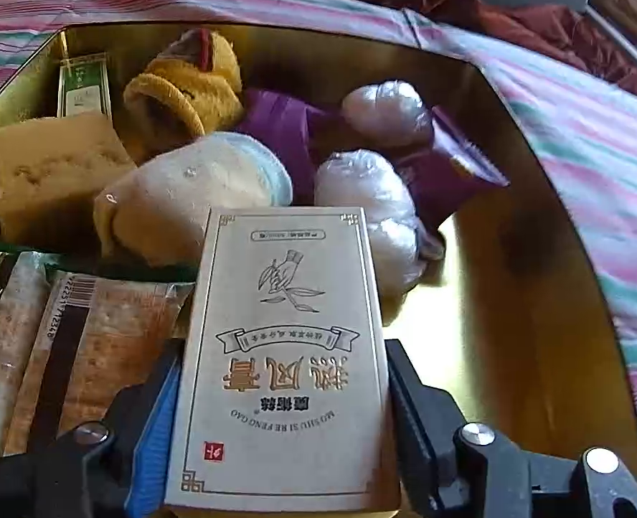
### How far into the scene is point [130, 506], counting from the camera?
63 mm.

### Tell which is farther away: point [595, 112] or point [196, 231].
Point [595, 112] is further away.

### Measure how far point [130, 506] and point [476, 406] are from each other.
Close to 153 mm.

